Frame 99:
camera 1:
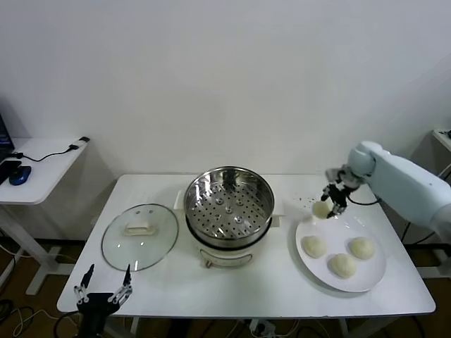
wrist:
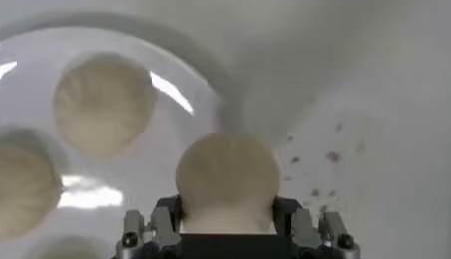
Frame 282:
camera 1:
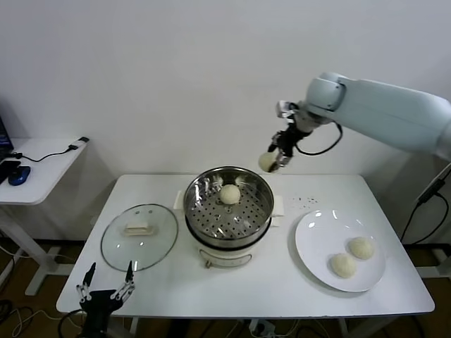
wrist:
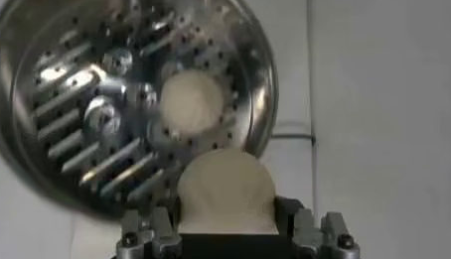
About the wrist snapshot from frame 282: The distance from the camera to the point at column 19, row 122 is 0.335 m.
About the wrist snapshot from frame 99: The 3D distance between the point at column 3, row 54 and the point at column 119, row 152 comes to 0.144 m.
